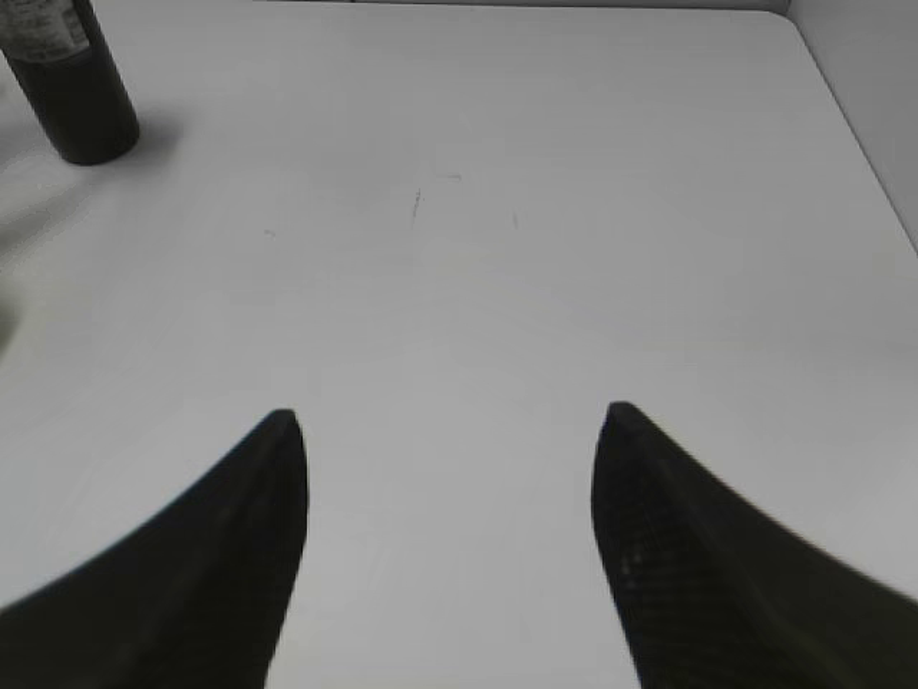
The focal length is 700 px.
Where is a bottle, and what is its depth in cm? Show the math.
Location: (55, 49)
Edge pixels: (25, 92), (111, 57)
Size in pixels = √((111 - 25)² + (92 - 57)²) = 93 px
True size ≈ 5.6 cm
Depth = focal length × true size / size in pixels = 700 × 5.6 / 93 = 42.2 cm
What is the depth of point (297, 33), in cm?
58.5
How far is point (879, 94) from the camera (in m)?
0.484
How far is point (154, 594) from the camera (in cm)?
6.7
